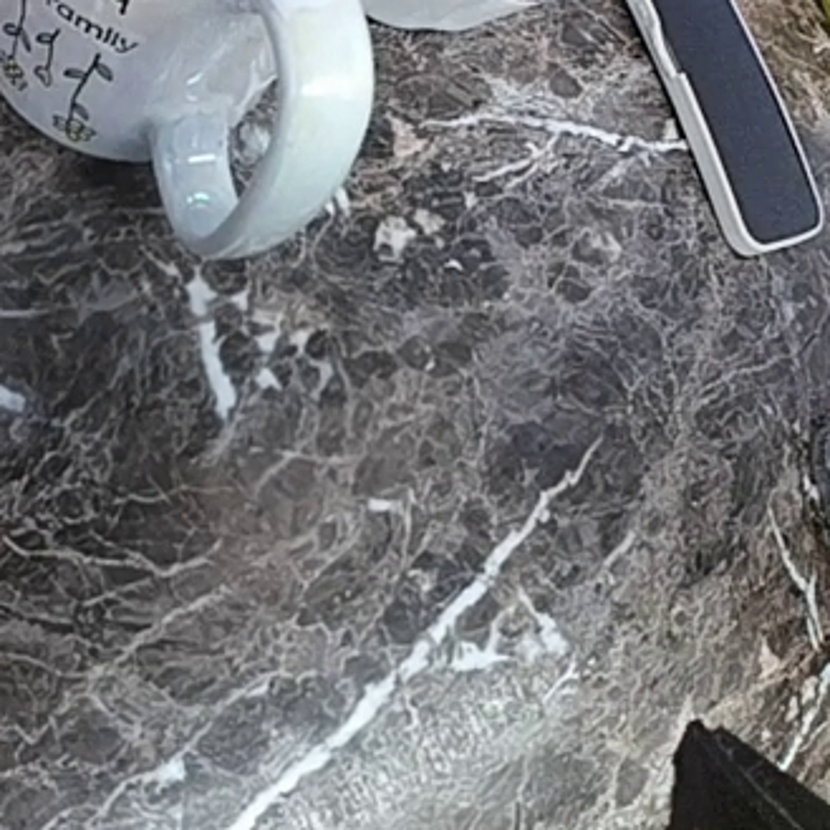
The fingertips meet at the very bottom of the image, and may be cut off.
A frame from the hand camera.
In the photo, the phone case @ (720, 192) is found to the right of the gripper.
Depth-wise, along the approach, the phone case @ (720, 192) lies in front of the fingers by 10.4 inches.
